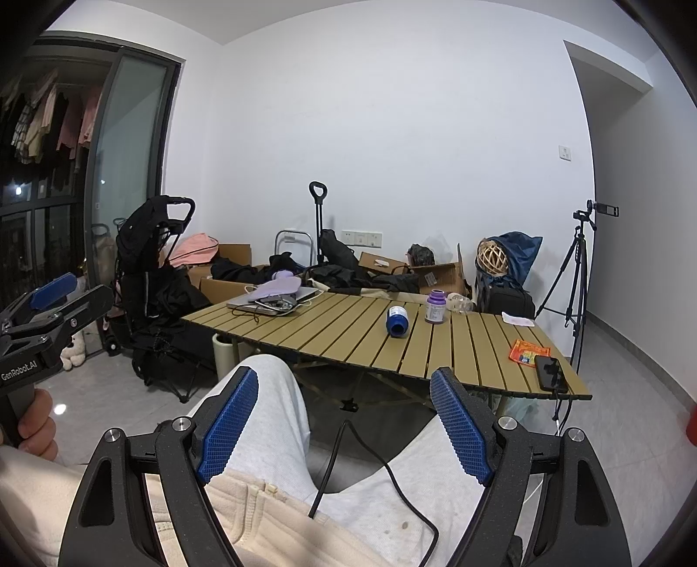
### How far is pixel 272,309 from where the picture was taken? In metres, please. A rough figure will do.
0.82 metres

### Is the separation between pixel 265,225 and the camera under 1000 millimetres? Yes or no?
no

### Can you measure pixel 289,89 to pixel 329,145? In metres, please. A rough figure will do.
0.62 metres

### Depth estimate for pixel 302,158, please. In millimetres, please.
1595 millimetres

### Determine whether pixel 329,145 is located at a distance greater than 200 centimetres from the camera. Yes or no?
no

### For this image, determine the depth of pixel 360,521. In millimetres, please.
206 millimetres

